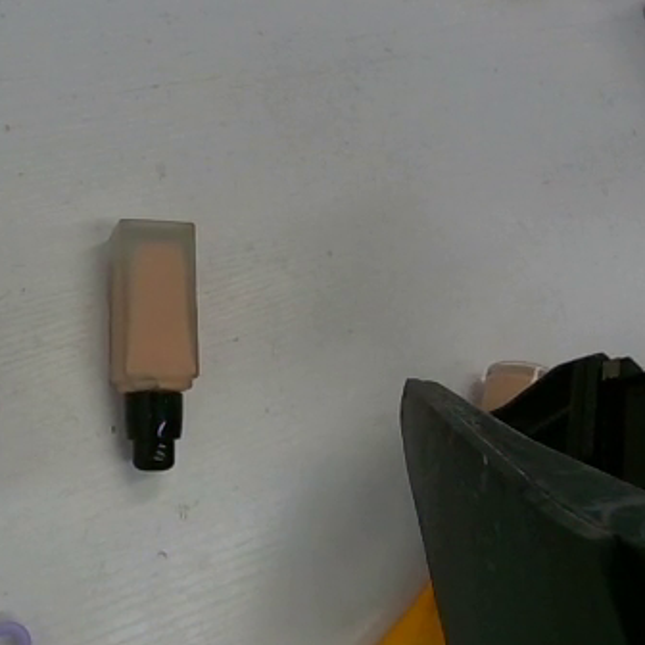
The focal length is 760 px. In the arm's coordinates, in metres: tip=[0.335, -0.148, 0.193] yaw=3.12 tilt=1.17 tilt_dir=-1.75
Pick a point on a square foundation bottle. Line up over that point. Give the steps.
Square foundation bottle: pixel (154, 340)
Going straight down, the gripper lands at: (72, 452)
Error right in the picture ≈ 0.025 m
Error up in the picture ≈ 0.042 m
Picture right, in the arm's axes = (cos(yaw), sin(yaw)) = (cos(3.12), sin(3.12)) = (-1.000, 0.022)
Picture up, in the arm's axes = (-sin(yaw), cos(yaw)) = (-0.022, -1.000)
Move = error right × picture right + error up × picture up = 0.025 × (-1.000, 0.022) + 0.042 × (-0.022, -1.000) = (-0.026, -0.041) m
Goal = tip + move = (0.335, -0.148) + (-0.026, -0.041) = (0.309, -0.189) m
Length of the move = √((-0.026)² + (-0.041)²) = 0.049 m
Lined up already (within 0.02 m)? 0.049 ≥ 0.02, so no
